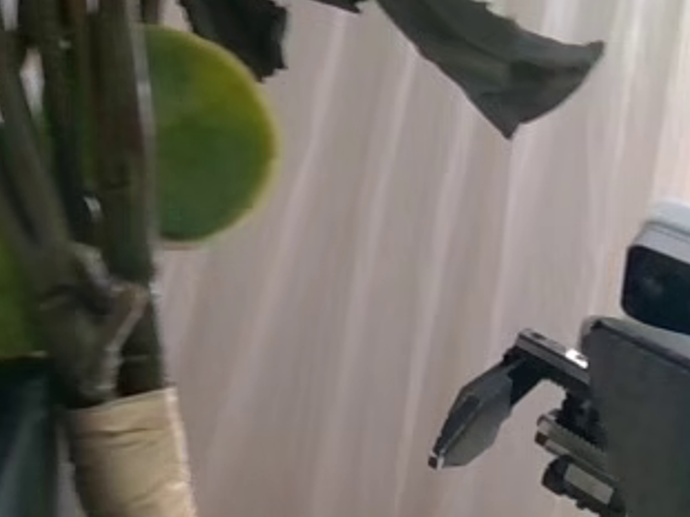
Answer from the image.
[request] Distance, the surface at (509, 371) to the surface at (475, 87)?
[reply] About 9.5 inches
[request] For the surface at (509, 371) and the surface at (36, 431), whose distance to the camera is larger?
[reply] The surface at (509, 371)
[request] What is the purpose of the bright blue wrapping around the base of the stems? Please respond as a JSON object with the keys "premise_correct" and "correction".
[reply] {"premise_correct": false, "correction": "The wrapping around the base of the stems is tan or beige, not bright blue, and its purpose cannot be determined from the photo."}
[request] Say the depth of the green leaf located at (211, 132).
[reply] About 4.0 inches
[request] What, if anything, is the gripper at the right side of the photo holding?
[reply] The visible part of the gripper does not appear to be holding anything.
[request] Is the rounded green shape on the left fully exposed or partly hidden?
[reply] It is partly hidden behind the stems.
